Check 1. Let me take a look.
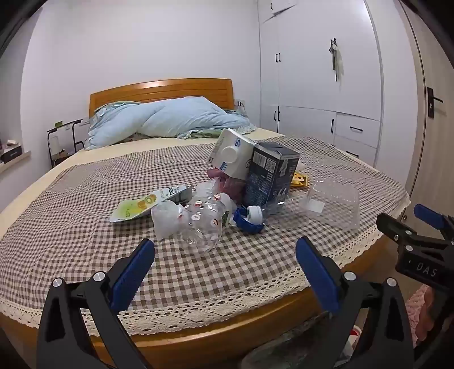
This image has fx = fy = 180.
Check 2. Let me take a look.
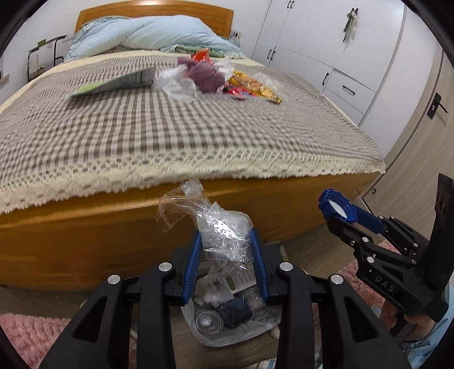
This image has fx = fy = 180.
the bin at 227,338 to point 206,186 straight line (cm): 31.9
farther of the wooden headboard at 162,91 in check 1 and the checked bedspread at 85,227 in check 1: wooden headboard
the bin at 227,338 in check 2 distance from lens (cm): 26.4
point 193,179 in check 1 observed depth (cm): 49.1
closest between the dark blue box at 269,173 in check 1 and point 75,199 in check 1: dark blue box at 269,173 in check 1
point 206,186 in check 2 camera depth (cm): 18.4
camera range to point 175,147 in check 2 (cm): 16.8
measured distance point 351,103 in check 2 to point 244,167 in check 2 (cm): 132.9
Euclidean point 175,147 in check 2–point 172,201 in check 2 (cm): 6.5
